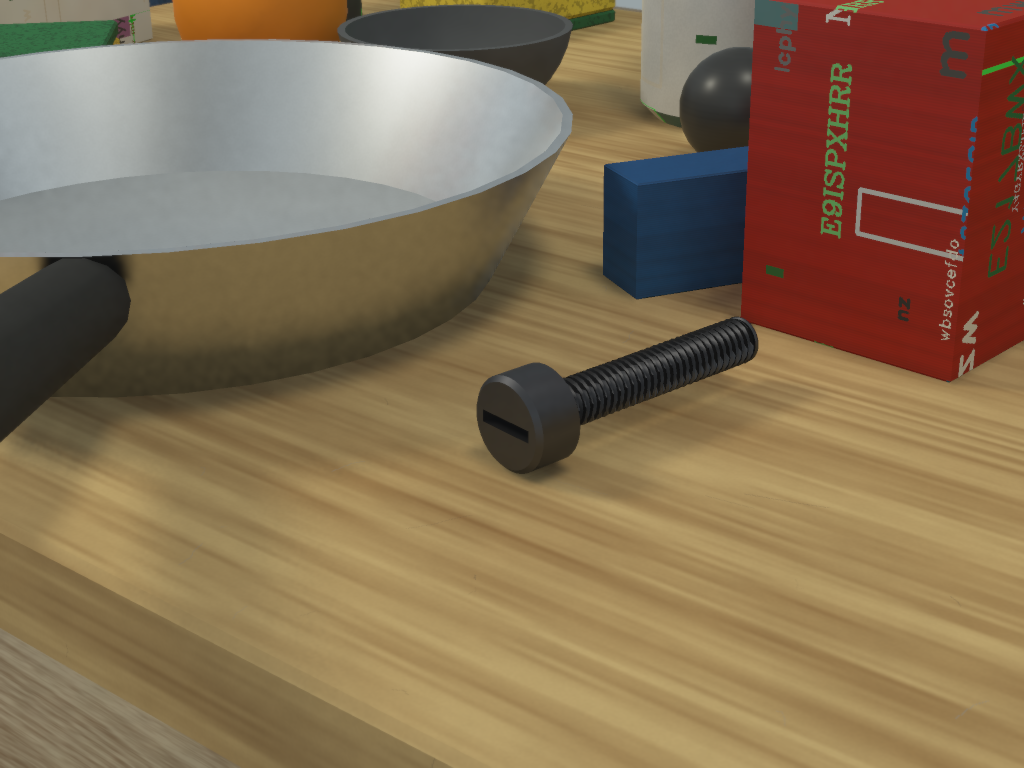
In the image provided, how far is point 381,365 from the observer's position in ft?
1.38

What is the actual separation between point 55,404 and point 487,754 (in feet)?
0.59

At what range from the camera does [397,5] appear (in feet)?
2.90

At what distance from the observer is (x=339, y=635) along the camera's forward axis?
301 mm

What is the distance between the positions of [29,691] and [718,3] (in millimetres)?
1589

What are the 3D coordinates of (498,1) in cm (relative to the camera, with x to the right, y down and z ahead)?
(-0.6, -18.2, 77.0)

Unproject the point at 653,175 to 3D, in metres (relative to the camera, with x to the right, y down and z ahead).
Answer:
(0.040, -0.058, 0.454)

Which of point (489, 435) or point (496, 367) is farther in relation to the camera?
point (496, 367)

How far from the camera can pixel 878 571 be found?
32.0 centimetres

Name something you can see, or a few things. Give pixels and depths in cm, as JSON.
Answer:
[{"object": "bolt", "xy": [555, 407], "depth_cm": 35.2}]

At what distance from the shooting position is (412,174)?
54.9 cm

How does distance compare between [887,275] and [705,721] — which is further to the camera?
[887,275]

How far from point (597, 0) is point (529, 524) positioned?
53.1 centimetres

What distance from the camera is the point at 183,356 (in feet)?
1.29

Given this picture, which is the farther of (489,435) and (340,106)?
(340,106)

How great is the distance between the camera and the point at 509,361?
42.1 centimetres

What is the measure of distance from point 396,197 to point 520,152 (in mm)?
59

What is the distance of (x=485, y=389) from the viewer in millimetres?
359
